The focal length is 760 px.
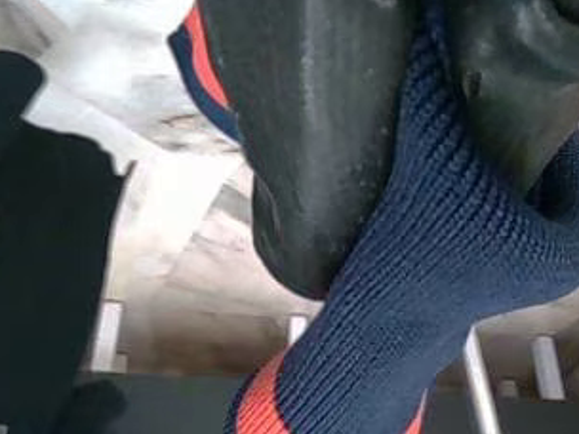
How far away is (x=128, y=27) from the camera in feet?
3.598

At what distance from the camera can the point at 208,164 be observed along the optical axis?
131.0cm

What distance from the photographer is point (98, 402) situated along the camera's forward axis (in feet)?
2.931

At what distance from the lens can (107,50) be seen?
112.8 centimetres

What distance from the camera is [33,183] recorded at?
0.954 metres

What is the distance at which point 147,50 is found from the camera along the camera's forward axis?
1127 millimetres

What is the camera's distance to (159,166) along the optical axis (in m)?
1.310
